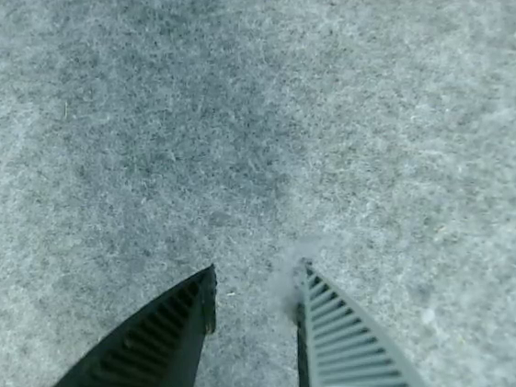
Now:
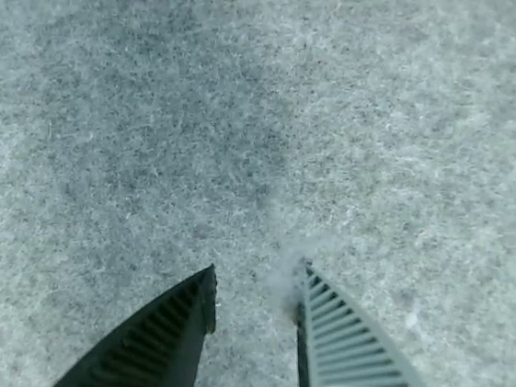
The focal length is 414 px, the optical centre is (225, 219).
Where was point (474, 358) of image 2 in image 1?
[488, 356]
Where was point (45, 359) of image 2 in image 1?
[55, 343]
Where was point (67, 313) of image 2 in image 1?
[79, 297]
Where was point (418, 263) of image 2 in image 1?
[437, 259]
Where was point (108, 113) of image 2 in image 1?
[125, 95]
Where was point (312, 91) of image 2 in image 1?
[336, 79]
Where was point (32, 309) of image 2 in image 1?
[43, 292]
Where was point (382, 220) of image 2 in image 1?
[402, 213]
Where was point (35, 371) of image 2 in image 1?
[45, 354]
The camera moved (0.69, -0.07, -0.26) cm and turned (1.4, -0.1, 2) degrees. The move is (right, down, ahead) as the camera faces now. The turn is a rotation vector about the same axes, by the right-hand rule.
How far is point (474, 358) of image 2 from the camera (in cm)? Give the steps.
Match in image 1: (488, 356)
Lens distortion: small
Corrected for the turn = (488, 356) rotated by (-1.4, 0.1, -2) degrees = (496, 358)
Disparity in x = 496 - 474 = 22 px
Pixels from centre = 496 - 225 = 271 px
Depth = (focal length * move right - pixels from centre * move ahead) / disparity = (414 * 0.69 - 271 * (-0.26)) / 22 = (285.66 - (-70.46)) / 22 = 356.12 / 22 = 16.2 cm
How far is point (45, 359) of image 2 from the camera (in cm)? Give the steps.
Match in image 1: (55, 343)
Lens distortion: small
Corrected for the turn = (55, 343) rotated by (-1.4, 0.1, -2) degrees = (59, 360)
Disparity in x = 59 - 45 = 14 px
Pixels from centre = 59 - 225 = -166 px
Depth = (focal length * move right - pixels from centre * move ahead) / disparity = (414 * 0.69 - (-166) * (-0.26)) / 14 = (285.66 - 43.16) / 14 = 242.5 / 14 = 17.3 cm
